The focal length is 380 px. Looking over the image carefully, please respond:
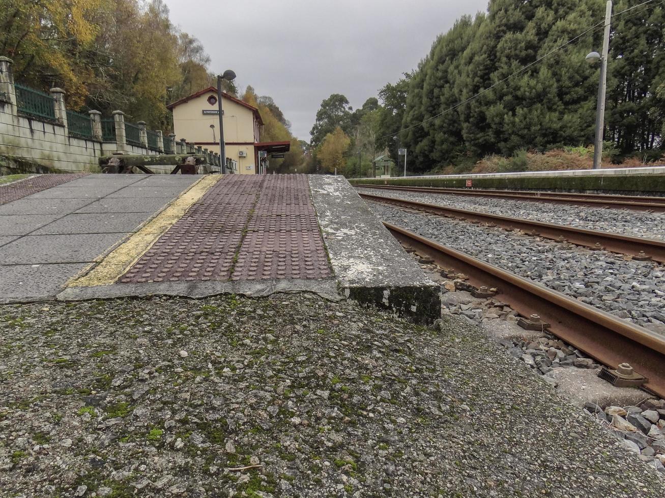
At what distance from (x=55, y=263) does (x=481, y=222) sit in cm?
740

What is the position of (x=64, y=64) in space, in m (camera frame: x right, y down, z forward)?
(-15.91, -11.00, 22.53)

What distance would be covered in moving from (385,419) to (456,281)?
2796 millimetres

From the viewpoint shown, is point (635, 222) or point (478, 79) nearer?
point (635, 222)

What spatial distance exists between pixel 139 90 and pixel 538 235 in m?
35.9

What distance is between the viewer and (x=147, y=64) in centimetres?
3162

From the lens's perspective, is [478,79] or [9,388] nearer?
[9,388]

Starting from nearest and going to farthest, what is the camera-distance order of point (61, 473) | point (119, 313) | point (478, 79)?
1. point (61, 473)
2. point (119, 313)
3. point (478, 79)

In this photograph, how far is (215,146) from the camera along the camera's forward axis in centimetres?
4438

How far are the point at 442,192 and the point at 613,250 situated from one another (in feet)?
43.7

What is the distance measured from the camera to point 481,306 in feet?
11.3

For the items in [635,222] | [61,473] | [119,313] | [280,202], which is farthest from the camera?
[635,222]

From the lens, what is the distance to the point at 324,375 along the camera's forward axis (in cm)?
179

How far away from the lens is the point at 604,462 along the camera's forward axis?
4.79 ft

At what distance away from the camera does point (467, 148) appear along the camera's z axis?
37.2 m

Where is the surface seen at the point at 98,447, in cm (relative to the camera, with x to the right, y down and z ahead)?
(-79, 67, 128)

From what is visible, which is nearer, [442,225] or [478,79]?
[442,225]

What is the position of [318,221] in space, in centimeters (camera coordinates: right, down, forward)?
(-17, -32, 447)

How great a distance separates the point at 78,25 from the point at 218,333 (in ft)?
87.8

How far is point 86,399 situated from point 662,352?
9.17ft

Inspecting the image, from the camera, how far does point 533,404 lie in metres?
1.84

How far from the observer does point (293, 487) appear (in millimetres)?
1195

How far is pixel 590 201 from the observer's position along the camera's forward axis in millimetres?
9570
